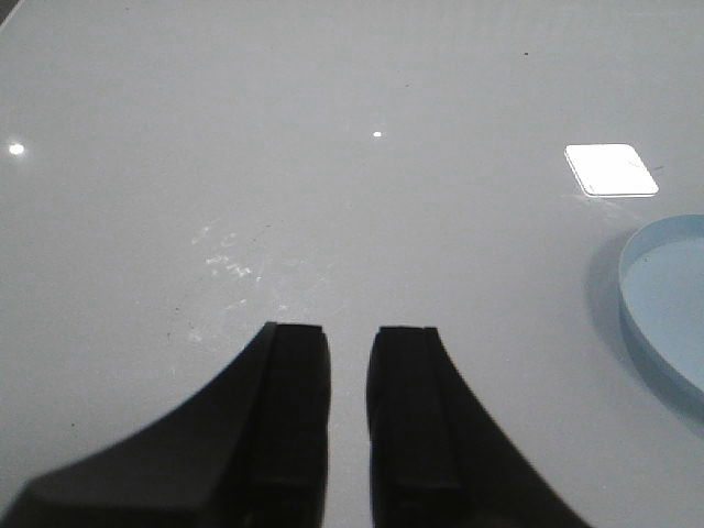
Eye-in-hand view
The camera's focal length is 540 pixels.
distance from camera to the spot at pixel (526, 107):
57 centimeters.
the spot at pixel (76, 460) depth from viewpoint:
30 centimeters.
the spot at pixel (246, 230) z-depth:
44 centimeters.
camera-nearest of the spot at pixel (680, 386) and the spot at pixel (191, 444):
The spot at pixel (191, 444).
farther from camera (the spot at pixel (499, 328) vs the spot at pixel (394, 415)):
The spot at pixel (499, 328).
